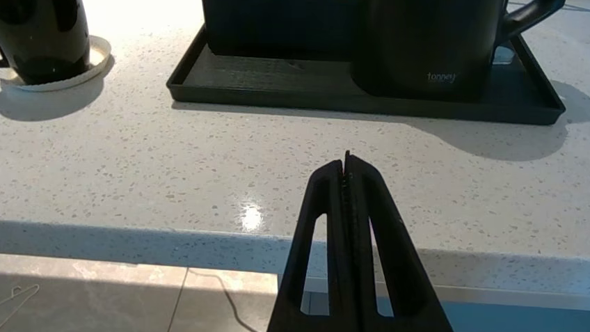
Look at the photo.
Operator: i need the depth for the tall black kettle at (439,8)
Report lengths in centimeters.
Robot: 35.8 centimeters
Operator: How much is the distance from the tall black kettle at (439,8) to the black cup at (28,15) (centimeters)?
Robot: 34.6 centimeters
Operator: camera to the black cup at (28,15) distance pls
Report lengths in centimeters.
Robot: 39.9 centimeters
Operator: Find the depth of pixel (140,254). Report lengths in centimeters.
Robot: 31.4 centimeters
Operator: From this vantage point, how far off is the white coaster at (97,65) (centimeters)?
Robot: 43.9 centimeters
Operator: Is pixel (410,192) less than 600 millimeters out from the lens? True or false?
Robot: True
